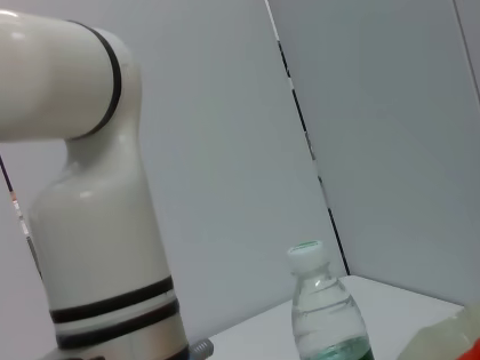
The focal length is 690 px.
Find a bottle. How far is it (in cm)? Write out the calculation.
Pixel: (329, 328)
Endpoints: (297, 348), (365, 329)
Size in the image = sqrt((365 - 297)^2 + (348 - 329)^2) = 71 px
Actual size ≈ 5.9 cm
Depth = focal length * actual size / size in the image = 690 * 5.9 / 71 = 57.3 cm
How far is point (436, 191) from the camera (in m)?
0.794
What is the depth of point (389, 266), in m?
0.955
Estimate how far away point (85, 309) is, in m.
0.360
